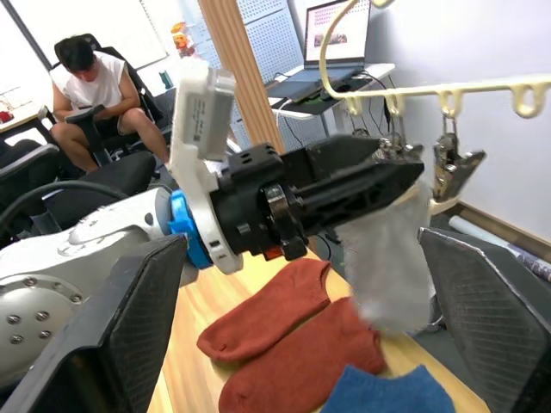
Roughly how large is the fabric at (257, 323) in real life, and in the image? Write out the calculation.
True size ≈ 18.8 cm
Edges: (214, 358), (330, 266)
Apparent size = √((330 - 214)² + (358 - 266)²) = 148 px
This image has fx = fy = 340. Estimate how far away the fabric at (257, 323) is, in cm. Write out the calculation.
Distance = focal length · true size / apparent size = 340 · 18.8 / 148 = 43.2 cm
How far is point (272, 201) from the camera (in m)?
0.174
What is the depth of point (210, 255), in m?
0.192
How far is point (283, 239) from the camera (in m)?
0.180
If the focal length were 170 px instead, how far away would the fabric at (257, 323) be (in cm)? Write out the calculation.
Distance = focal length · true size / apparent size = 170 · 18.8 / 148 = 21.6 cm
